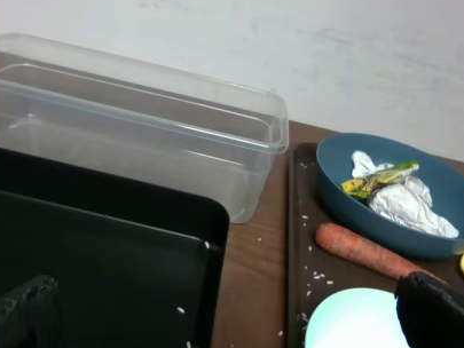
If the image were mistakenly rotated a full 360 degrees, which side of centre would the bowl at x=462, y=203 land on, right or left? right
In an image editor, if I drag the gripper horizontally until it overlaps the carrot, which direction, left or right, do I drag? right
